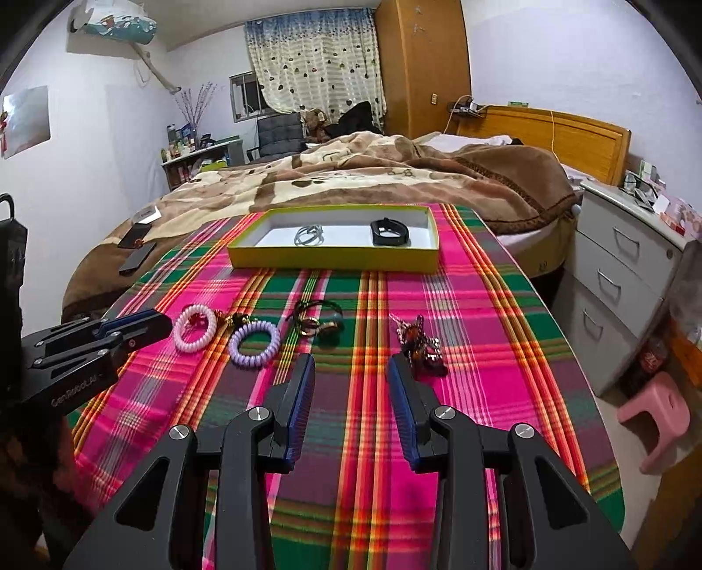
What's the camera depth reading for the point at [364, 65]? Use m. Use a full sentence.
The point at [364, 65] sits 1.96 m from the camera.
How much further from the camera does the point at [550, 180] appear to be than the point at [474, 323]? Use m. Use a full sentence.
The distance from the camera to the point at [550, 180] minus the distance to the point at [474, 323] comes out to 0.37 m.
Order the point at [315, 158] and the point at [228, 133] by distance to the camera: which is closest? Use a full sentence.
Between the point at [315, 158] and the point at [228, 133], the one that comes first in depth is the point at [315, 158].
